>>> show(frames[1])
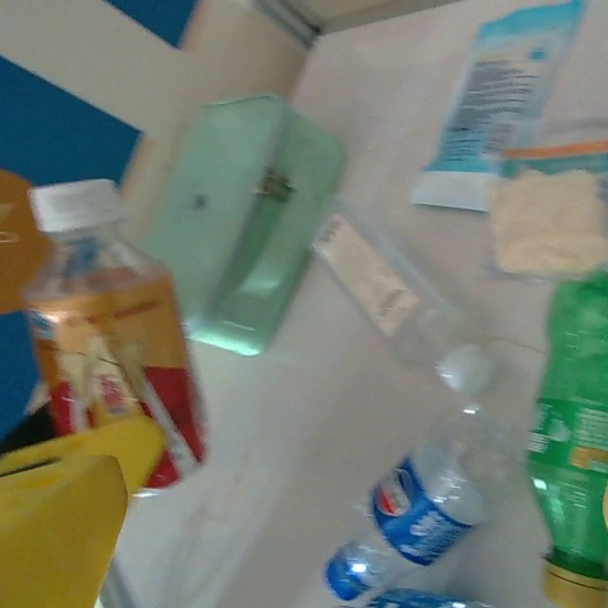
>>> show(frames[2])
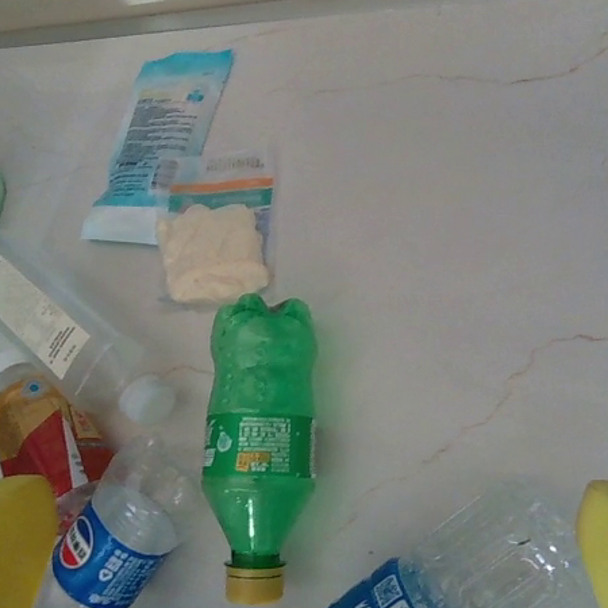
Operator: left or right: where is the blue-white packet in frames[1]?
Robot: right
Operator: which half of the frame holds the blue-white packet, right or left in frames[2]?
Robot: left
